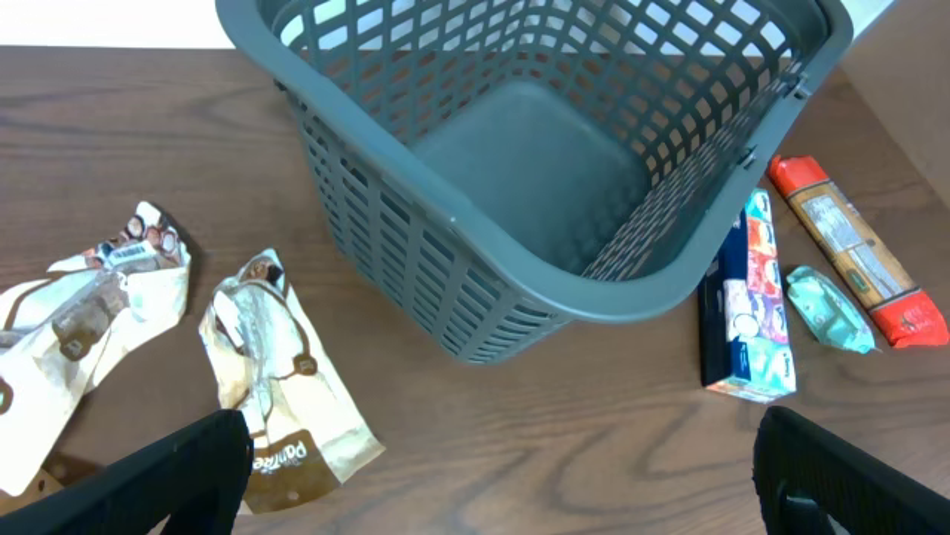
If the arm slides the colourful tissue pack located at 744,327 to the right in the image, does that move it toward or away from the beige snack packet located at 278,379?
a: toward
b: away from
b
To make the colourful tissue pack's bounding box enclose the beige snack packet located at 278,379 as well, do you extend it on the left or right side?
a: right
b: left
b
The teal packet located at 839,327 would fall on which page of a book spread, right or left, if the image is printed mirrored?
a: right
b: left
b
